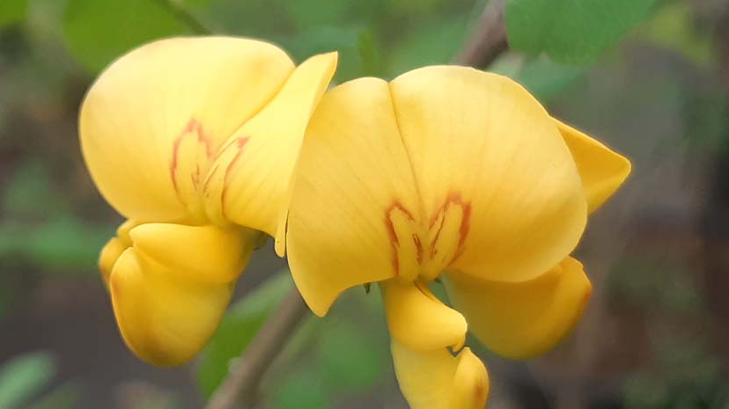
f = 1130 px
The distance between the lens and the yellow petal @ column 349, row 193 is 7.0 centimetres.
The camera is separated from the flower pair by 7.0 centimetres.
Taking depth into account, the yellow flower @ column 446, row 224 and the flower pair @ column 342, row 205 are 0.7 centimetres apart.
